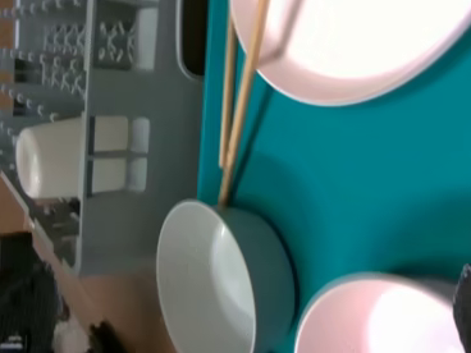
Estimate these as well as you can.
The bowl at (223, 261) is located 25 cm from the end effector's fingertips.
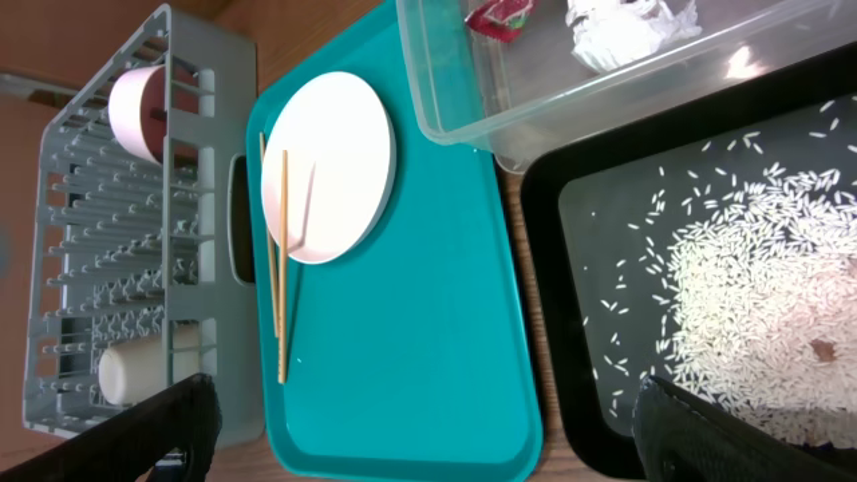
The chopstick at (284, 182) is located 40 cm from the end effector's fingertips.
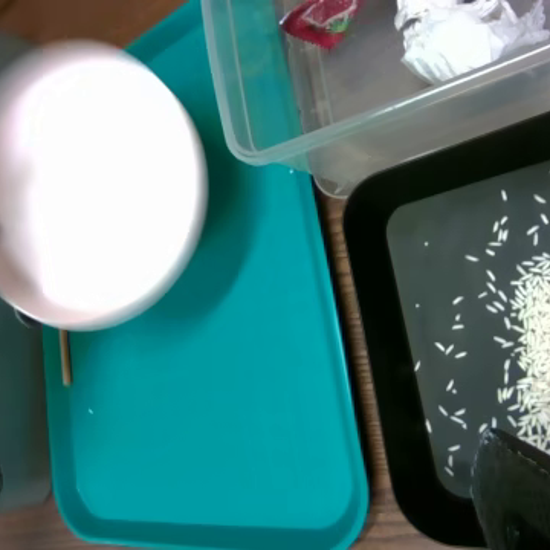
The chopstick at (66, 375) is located 40 cm from the end effector's fingertips.
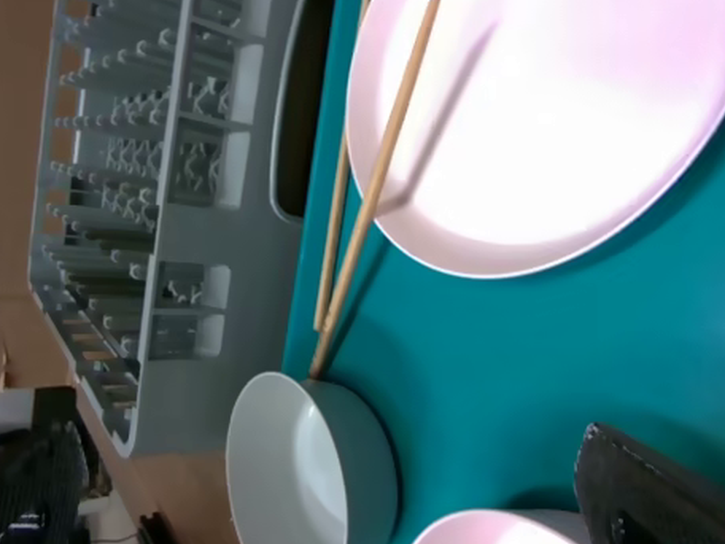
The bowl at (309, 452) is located 25 cm from the end effector's fingertips.
